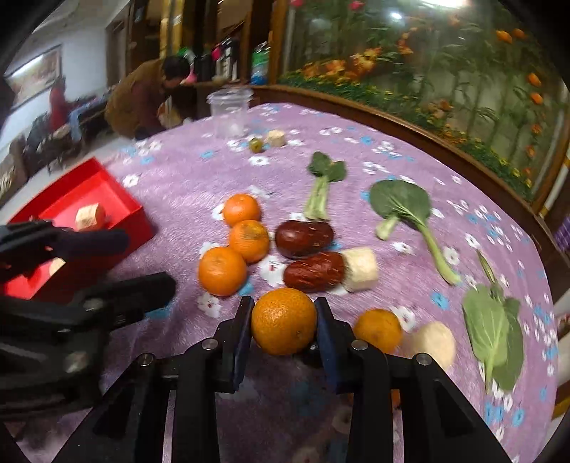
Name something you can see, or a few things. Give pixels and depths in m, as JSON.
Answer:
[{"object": "orange", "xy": [283, 321], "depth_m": 0.097}]

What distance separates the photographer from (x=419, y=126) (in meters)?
0.86

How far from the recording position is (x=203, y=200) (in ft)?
0.72

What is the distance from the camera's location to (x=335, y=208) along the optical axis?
0.762 feet

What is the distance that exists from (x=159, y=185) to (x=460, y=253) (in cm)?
38.9

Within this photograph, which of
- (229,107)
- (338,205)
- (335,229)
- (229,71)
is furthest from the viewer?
(229,71)

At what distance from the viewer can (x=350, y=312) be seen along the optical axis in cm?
14.9

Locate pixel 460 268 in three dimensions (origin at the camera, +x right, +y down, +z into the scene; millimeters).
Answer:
(208, 26, 192)

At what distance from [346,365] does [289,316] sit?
0.122 feet

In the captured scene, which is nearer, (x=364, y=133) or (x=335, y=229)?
(x=335, y=229)

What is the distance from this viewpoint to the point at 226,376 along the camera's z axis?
2.57 inches

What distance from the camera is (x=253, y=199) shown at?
0.630 feet

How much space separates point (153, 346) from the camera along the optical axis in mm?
114

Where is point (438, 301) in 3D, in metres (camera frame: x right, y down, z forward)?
(0.145, 0.051, 0.160)

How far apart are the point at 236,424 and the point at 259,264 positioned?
0.12 meters

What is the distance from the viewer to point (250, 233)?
16.0cm

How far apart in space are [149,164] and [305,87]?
1.21 meters

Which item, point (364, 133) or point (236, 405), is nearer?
point (236, 405)
